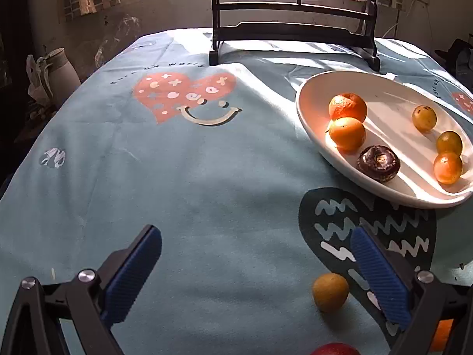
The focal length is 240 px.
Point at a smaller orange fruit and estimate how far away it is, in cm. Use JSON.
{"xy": [347, 131], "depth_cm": 22.4}
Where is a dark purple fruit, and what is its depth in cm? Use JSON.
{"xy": [377, 161], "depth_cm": 20.6}
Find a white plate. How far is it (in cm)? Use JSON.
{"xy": [390, 101], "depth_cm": 33.2}
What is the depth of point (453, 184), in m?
0.203
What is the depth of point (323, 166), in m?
0.237
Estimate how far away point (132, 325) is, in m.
0.123
